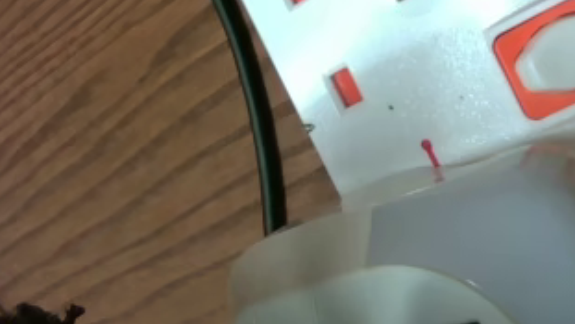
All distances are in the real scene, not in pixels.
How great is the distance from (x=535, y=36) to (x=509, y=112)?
0.043 ft

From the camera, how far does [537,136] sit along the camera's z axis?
0.310 ft

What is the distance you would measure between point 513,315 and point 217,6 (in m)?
0.112

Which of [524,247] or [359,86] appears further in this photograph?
[359,86]

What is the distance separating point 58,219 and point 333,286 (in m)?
0.167

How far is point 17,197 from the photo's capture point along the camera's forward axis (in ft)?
0.784

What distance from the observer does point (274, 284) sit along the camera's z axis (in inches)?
3.77

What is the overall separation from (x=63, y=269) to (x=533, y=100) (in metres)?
0.192

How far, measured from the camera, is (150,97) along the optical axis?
183 millimetres

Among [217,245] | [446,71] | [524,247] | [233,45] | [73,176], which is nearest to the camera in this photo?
[524,247]

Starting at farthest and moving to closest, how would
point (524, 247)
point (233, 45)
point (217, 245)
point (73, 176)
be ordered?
1. point (73, 176)
2. point (217, 245)
3. point (233, 45)
4. point (524, 247)

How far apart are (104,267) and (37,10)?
89 millimetres

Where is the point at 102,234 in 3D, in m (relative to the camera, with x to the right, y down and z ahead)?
(-0.062, 0.024, 0.216)

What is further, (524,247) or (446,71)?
(446,71)

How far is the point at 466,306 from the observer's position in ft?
0.244

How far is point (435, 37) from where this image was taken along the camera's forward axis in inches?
3.96

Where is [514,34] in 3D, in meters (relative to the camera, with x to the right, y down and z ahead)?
(0.037, -0.021, 0.093)

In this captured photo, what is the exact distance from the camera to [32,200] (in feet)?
0.768

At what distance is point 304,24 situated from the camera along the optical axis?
0.116 metres

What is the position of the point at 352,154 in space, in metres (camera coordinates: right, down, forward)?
(0.013, -0.002, 0.118)

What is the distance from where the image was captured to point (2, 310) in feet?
0.881

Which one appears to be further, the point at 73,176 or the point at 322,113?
the point at 73,176

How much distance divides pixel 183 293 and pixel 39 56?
9.1 cm
